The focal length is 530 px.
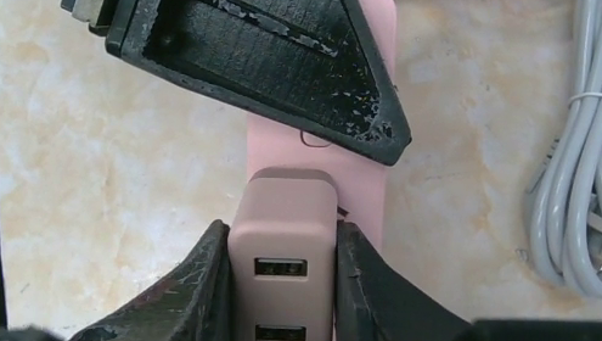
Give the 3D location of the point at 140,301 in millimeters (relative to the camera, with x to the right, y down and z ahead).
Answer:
(-27, 22, 90)

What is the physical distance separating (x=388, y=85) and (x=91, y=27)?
0.08 meters

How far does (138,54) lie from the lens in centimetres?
13.4

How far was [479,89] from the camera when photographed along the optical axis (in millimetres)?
281

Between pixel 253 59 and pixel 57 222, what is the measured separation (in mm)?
193

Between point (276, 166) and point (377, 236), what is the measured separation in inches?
1.51

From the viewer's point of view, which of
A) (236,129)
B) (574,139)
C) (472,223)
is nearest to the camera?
(574,139)

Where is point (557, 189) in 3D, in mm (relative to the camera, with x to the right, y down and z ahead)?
(113, 8, 229)

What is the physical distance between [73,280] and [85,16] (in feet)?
0.62

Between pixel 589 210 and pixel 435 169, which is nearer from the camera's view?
pixel 589 210

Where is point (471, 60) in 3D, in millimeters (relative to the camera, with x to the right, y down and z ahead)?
(93, -60, 285)

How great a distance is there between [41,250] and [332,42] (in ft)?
0.71

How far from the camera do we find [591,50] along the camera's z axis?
24.3cm

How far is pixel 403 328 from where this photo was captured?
0.07m

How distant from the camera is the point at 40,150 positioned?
0.29 meters

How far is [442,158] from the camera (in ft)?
0.90

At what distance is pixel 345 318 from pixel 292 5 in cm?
8.2

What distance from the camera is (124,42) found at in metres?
0.13

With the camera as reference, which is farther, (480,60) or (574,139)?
(480,60)

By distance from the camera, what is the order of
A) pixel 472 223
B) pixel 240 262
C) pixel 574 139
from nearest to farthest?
1. pixel 240 262
2. pixel 574 139
3. pixel 472 223

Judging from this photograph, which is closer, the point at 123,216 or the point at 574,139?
the point at 574,139

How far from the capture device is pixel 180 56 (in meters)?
0.14

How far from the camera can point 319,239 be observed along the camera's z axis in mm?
123
